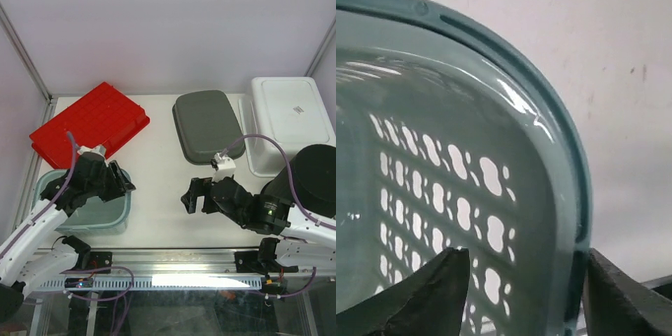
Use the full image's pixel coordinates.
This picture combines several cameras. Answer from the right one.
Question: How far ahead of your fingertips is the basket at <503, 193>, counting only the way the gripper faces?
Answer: Around 1.3 centimeters forward.

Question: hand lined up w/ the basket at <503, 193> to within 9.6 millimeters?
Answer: no

